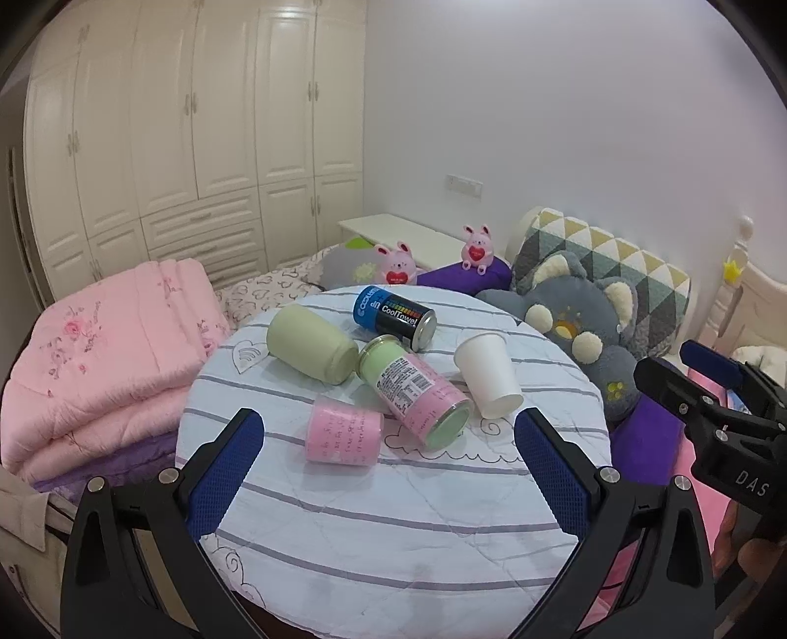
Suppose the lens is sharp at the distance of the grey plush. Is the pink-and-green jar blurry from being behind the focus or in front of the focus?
In front of the focus
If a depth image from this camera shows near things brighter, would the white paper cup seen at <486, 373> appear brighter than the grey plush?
Yes
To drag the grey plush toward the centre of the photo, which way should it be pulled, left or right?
Left
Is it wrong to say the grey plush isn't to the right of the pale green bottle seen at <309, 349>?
Yes
